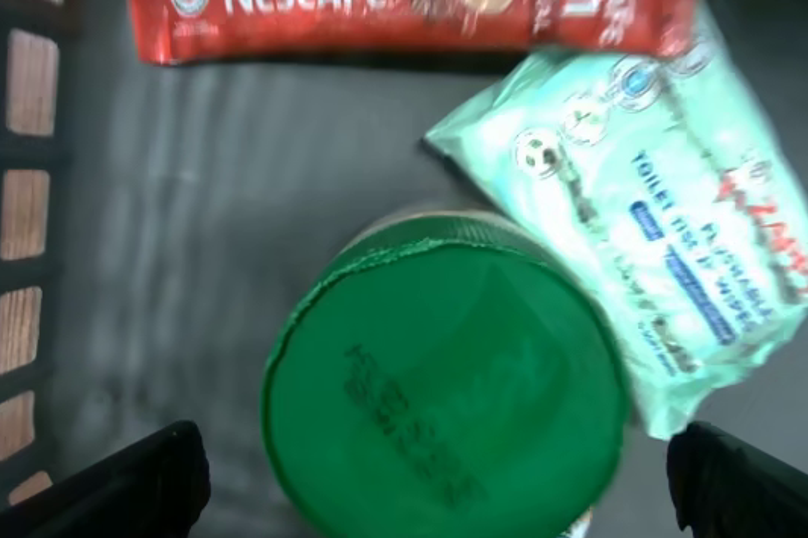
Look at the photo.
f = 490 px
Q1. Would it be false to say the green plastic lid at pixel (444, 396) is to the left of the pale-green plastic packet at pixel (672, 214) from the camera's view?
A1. no

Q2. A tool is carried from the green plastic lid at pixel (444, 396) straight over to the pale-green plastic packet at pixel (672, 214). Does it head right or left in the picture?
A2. right

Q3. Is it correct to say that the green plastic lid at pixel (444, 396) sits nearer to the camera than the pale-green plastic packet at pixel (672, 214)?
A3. yes

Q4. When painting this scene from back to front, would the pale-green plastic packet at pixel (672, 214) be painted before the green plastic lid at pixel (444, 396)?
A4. yes

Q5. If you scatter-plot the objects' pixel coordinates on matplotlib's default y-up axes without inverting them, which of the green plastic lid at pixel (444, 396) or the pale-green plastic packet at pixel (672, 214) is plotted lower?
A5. the pale-green plastic packet

